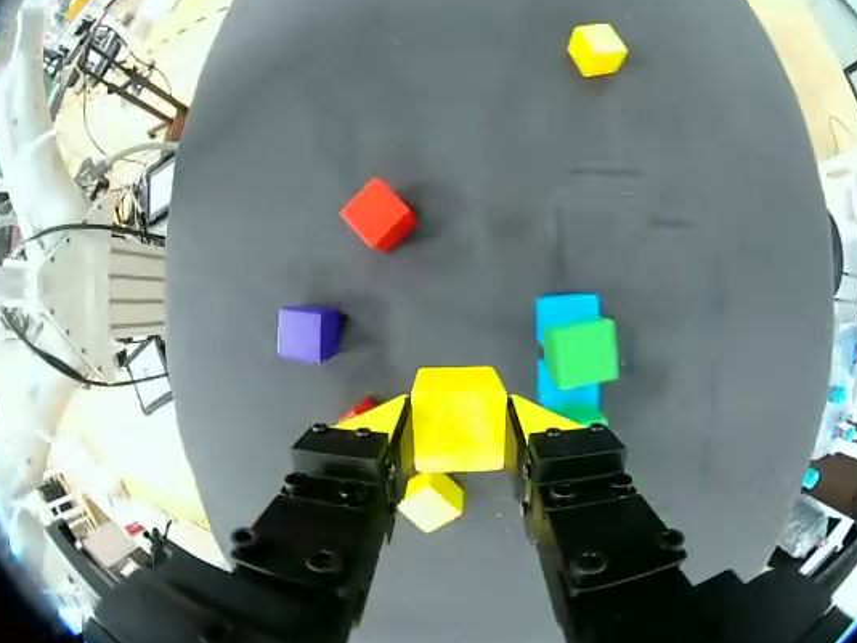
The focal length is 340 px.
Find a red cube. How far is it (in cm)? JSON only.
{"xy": [376, 215], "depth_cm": 18.1}
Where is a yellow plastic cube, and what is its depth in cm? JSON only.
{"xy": [458, 401], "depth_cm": 10.1}
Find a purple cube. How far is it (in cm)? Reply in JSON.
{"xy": [308, 327], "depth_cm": 17.8}
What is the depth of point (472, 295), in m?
0.21
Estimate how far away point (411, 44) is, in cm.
21.7
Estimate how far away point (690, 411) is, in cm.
20.4
